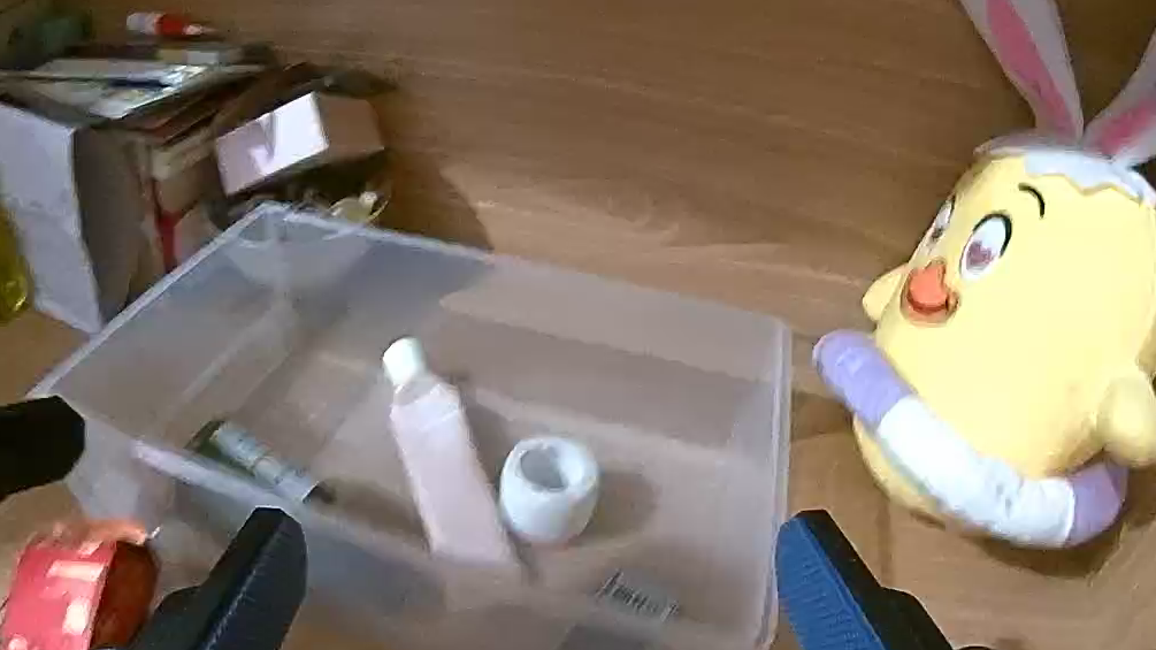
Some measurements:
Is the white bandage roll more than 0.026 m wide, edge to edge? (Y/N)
Y

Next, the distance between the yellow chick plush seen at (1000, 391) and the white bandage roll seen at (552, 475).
0.181 m

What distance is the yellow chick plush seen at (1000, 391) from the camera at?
The yellow chick plush seen at (1000, 391) sits about 0.225 m away.

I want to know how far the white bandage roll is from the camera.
Looks like 0.286 m.

